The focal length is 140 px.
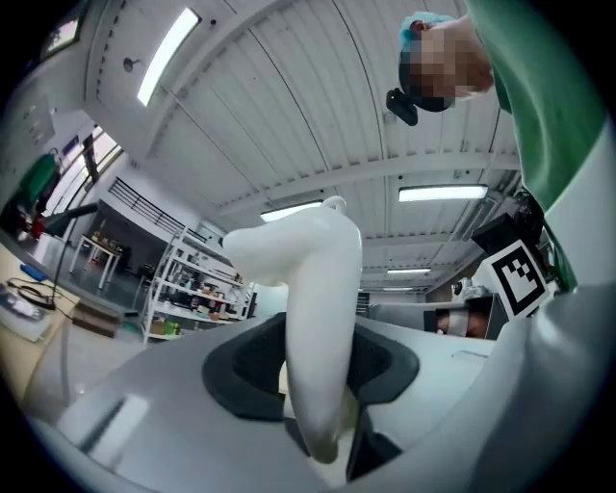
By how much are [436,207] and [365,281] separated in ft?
14.295

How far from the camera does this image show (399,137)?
1211 millimetres

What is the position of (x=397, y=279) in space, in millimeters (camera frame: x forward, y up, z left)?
(5185, -1493, -3716)

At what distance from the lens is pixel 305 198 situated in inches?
94.16

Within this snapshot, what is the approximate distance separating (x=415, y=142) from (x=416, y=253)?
122.97 inches

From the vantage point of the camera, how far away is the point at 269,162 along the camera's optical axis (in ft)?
5.971

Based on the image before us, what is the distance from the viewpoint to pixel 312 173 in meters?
1.911

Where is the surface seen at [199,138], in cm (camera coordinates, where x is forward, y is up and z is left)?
(148.7, 146.2, 147.8)

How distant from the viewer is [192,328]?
7.047 ft

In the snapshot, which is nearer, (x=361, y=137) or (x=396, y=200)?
(x=361, y=137)

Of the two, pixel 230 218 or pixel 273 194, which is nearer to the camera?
pixel 273 194

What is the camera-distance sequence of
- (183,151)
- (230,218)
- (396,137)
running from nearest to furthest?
(396,137) → (183,151) → (230,218)

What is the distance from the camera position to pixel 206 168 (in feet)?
6.516

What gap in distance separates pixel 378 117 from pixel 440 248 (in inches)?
139.02

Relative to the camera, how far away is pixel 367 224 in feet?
8.956

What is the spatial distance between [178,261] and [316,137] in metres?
2.709

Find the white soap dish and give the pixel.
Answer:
(318,278)

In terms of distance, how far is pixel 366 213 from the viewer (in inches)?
96.05
